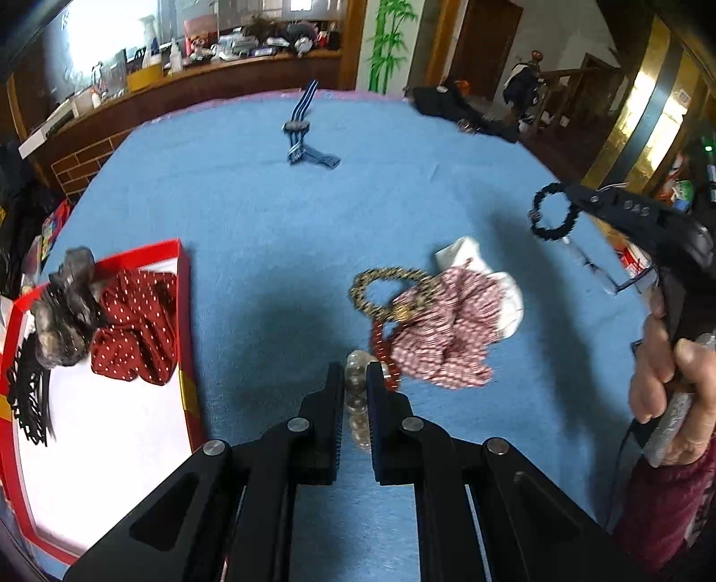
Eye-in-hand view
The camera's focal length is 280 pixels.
* **closest to lens, the surface at column 512, row 185 or the red box at column 186, row 287:** The red box at column 186, row 287
* **range to the blue cloth at column 251, row 215:** 252 millimeters
* **additional distance the surface at column 295, row 341 beyond the surface at column 493, row 452:** 129 millimeters
* **the surface at column 498, row 122–the blue cloth at column 251, row 215 distance:** 575 millimeters
